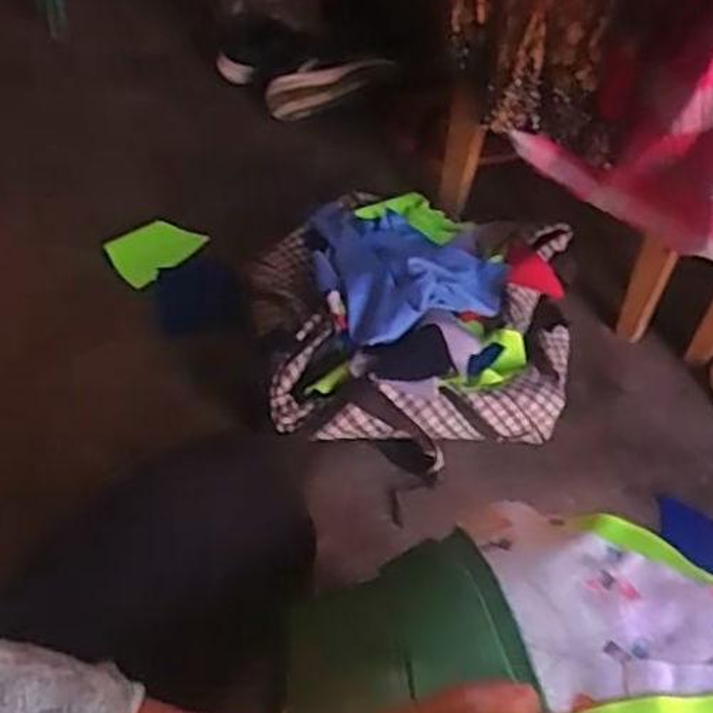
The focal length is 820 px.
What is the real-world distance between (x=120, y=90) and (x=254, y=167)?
0.326 meters

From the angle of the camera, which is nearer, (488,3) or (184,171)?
(488,3)

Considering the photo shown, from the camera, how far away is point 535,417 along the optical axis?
105.2 cm

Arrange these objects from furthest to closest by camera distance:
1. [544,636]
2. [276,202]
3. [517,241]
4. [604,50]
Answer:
1. [276,202]
2. [517,241]
3. [604,50]
4. [544,636]

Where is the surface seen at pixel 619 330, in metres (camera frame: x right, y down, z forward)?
(0.398, -0.039, 1.206)

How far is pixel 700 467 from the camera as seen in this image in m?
1.098

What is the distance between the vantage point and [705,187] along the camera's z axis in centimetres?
87.5

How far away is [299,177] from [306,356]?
1.609 feet

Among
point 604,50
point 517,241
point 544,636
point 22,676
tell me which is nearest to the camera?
point 22,676

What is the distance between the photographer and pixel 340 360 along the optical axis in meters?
1.053

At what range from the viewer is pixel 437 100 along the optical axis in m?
1.392

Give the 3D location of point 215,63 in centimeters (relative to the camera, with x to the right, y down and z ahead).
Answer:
(-24.1, -50.6, 141.9)

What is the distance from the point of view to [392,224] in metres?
1.218

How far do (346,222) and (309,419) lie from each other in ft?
1.081

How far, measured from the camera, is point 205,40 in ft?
4.569

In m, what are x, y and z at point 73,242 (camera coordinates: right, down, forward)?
(-0.436, -0.178, 1.303)

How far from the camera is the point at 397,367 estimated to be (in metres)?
1.025

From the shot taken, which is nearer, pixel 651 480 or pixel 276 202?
pixel 651 480

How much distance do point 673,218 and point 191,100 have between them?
872mm

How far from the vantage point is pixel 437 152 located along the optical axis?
1.354 m

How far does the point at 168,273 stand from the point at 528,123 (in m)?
0.588

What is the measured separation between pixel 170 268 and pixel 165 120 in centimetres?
37.4

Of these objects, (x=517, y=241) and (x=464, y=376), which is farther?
(x=517, y=241)
